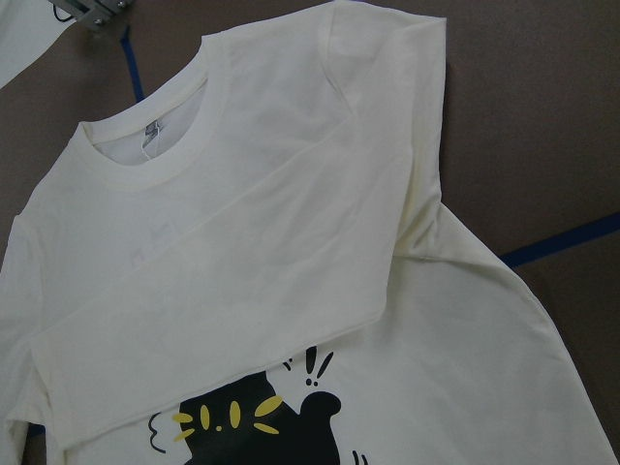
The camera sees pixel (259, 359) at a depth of 0.35m.
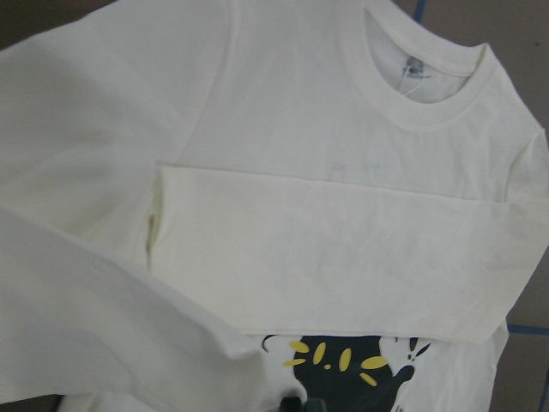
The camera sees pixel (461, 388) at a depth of 0.45m.
